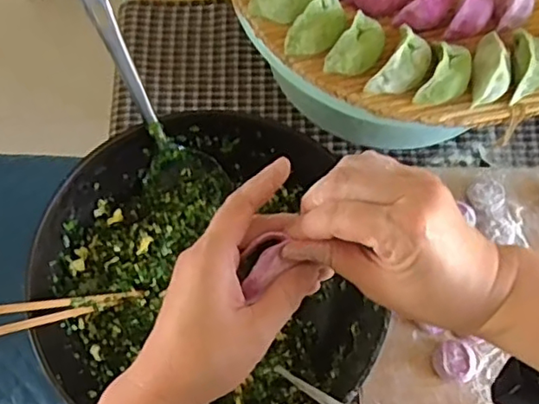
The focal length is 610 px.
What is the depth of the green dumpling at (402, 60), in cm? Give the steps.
Edge pixels: (411, 28), (369, 95)
True size ≈ 6.5 cm
Size in the image = √((411 - 369)² + (95 - 28)²) = 79 px
Distance from the camera = focal length · true size / size in the image = 610 · 6.5 / 79 = 50.2 cm
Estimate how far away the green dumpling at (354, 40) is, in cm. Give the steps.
Edge pixels: (376, 20), (337, 75)
True size ≈ 5.6 cm
Size in the image = √((376 - 337)² + (75 - 20)²) = 67 px
Distance from the camera = focal length · true size / size in the image = 610 · 5.6 / 67 = 51.0 cm
